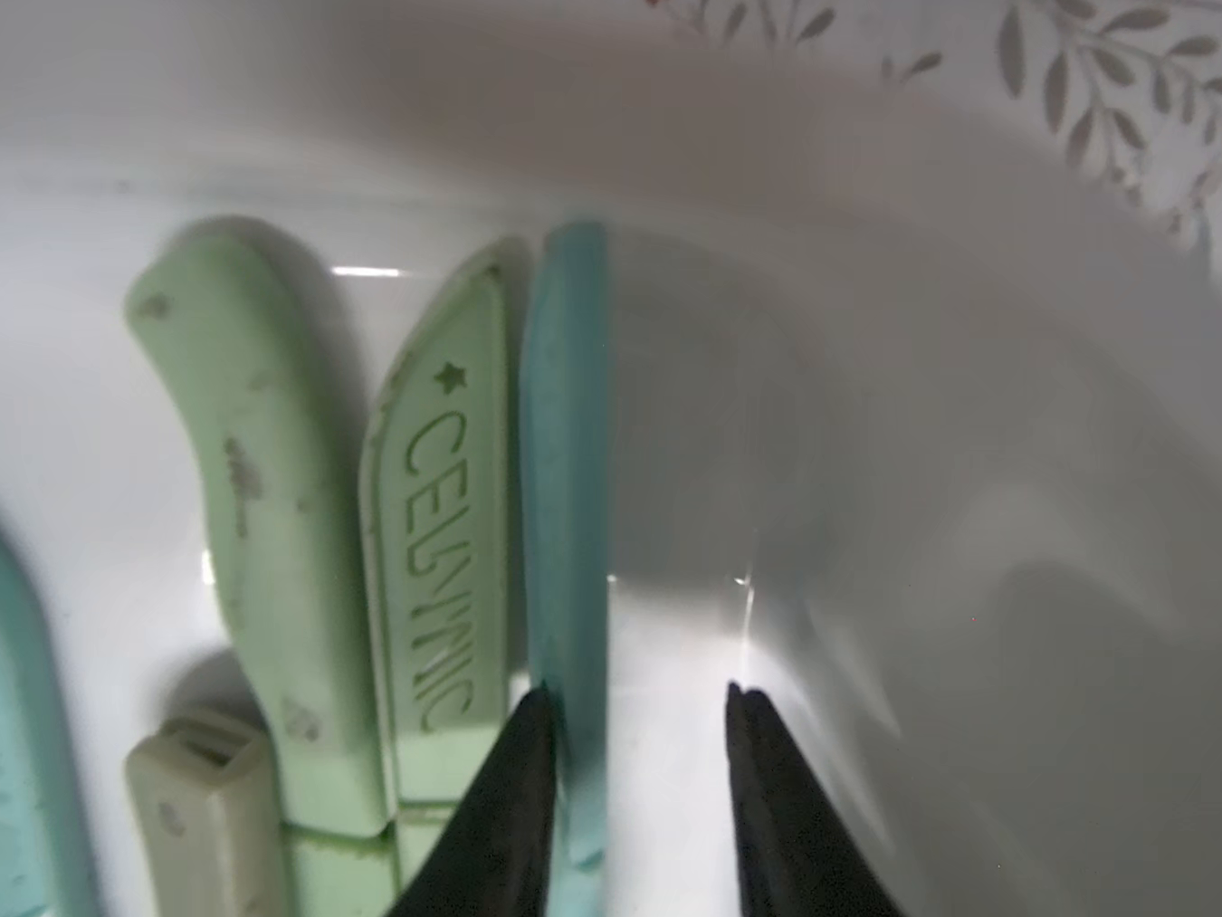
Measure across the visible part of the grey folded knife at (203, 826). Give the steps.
Physical span ~ 2.1 cm
Opposite edges: (140, 836), (280, 814)
Apparent span = sqrt((280 - 140)**2 + (836 - 814)**2) = 142 px
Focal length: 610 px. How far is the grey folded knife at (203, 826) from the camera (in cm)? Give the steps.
Distance = focal length * physical span / apparent span = 610 * 2.1 / 142 = 9.0 cm
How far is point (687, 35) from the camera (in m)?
0.08
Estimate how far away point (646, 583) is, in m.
0.10
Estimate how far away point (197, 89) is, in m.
0.07
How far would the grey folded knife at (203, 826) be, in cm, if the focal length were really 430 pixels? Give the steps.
Distance = focal length * physical span / apparent span = 430 * 2.1 / 142 = 6.4 cm
